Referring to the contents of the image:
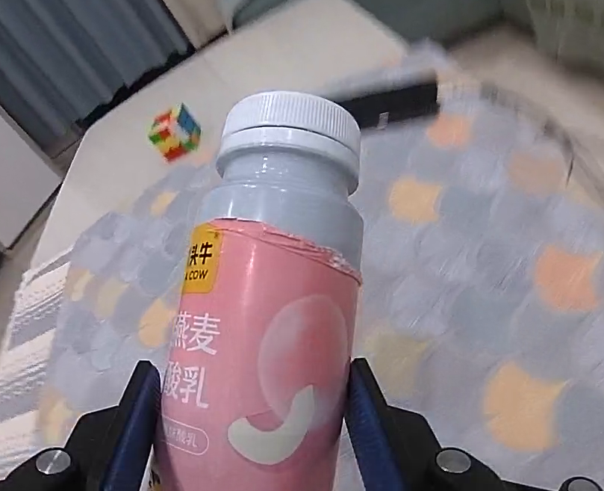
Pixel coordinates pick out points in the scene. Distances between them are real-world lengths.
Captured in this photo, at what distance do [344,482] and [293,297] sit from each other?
0.203m

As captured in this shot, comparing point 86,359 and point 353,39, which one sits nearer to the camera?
point 86,359

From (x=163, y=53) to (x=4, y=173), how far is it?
0.925 metres

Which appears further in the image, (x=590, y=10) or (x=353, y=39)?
(x=590, y=10)

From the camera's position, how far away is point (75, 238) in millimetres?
651

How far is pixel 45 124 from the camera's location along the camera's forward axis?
2.003m

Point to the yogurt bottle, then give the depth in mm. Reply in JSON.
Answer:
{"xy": [253, 398], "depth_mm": 93}

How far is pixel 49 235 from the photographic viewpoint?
72.6cm

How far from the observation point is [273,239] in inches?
4.11

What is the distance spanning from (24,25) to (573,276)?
7.509 feet

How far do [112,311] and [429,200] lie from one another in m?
0.343

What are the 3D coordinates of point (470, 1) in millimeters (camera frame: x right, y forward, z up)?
(495, 1119, 690)

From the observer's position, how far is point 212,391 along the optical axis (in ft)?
0.307

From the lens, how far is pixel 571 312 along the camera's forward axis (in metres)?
0.254

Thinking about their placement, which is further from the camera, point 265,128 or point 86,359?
point 86,359

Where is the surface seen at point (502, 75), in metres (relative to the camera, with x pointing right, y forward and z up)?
(0.531, 1.068, 0.442)

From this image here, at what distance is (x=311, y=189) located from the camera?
0.376 ft

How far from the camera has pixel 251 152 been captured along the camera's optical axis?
0.121m
